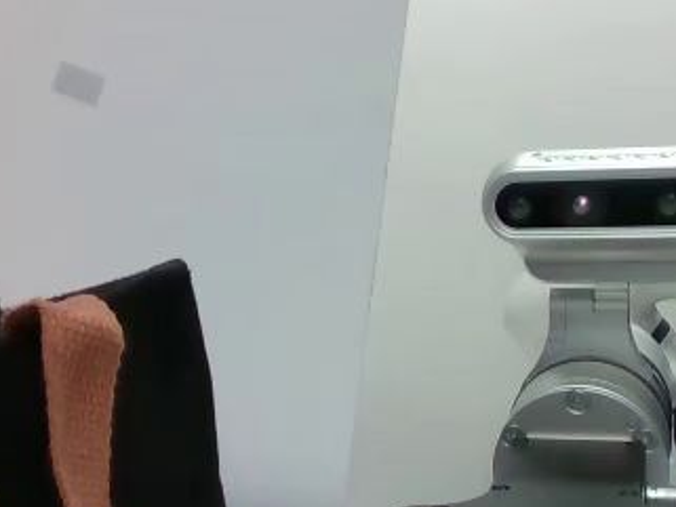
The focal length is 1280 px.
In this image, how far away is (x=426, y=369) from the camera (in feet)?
6.390

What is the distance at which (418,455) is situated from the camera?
196.3cm

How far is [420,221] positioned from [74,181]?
3.717 feet

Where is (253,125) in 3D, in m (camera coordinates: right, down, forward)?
(-0.054, -0.082, 0.818)

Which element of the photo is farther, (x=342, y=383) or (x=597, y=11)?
(x=597, y=11)

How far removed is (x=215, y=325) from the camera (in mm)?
835

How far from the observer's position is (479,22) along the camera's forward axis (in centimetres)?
188.1

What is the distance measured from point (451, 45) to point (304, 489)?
115.1 cm

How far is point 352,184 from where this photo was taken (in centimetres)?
82.3

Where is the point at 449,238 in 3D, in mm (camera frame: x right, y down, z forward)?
(167, -22, 1923)

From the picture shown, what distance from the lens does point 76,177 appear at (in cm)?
82.7

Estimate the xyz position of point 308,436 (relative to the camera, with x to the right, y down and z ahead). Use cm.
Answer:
(-2.0, 12.2, 84.5)

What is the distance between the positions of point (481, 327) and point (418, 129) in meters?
0.313

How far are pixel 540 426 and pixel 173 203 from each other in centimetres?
43.4

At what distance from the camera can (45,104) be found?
0.823 m

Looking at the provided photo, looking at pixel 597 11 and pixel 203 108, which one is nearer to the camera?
pixel 203 108

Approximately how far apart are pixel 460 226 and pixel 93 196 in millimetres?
1145

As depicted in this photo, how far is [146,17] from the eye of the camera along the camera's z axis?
2.666 feet

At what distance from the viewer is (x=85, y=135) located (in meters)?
0.824

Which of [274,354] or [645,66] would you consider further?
[645,66]

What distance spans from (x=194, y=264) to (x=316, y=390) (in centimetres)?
11.5
